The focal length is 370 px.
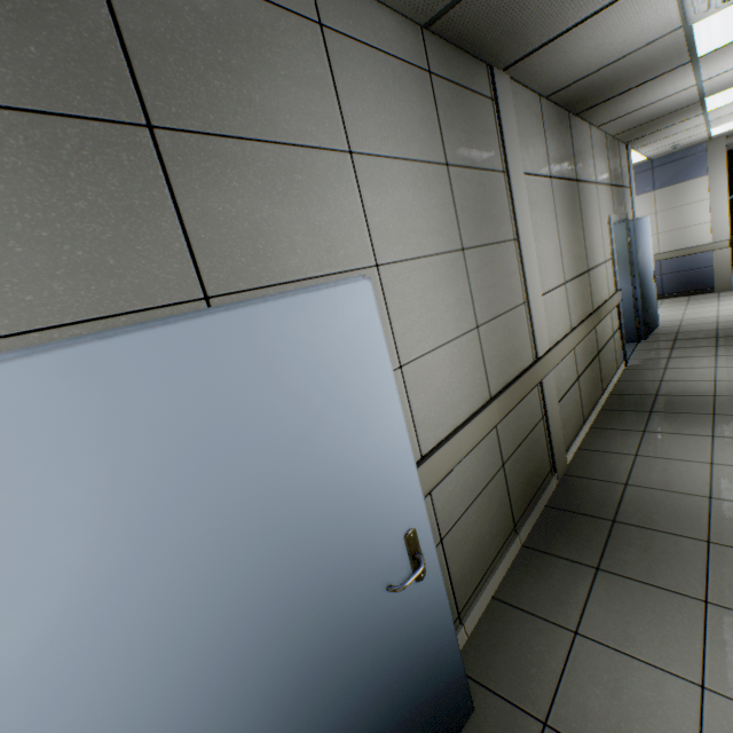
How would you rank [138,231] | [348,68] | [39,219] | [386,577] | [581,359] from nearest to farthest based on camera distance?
1. [39,219]
2. [138,231]
3. [386,577]
4. [348,68]
5. [581,359]

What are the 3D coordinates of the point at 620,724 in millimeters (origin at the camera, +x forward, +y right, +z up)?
(1557, 1077, -1520)

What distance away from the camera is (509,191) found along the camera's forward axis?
2750 millimetres

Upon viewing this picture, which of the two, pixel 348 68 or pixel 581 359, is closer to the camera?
pixel 348 68

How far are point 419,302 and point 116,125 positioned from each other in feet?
4.46

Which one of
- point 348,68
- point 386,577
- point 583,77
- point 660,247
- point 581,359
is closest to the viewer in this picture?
point 386,577

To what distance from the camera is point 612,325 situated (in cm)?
506

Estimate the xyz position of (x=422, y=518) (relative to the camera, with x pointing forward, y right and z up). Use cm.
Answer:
(149, 23, -62)

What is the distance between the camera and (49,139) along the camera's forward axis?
874mm

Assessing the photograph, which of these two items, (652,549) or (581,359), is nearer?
(652,549)

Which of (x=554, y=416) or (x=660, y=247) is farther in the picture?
(x=660, y=247)

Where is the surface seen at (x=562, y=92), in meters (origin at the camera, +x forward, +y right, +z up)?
(3.33, 1.78, 2.49)

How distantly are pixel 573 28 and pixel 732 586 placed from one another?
3463 millimetres

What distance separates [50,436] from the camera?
749 millimetres

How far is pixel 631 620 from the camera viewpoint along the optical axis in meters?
1.95

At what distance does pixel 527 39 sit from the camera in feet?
7.71

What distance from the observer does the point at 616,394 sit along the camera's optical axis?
4.62 meters

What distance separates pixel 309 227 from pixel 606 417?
4136 millimetres

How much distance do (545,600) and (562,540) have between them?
0.55m

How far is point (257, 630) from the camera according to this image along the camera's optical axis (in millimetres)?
1030

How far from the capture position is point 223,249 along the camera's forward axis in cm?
117

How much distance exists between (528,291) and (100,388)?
287 centimetres

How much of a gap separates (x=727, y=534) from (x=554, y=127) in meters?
3.66
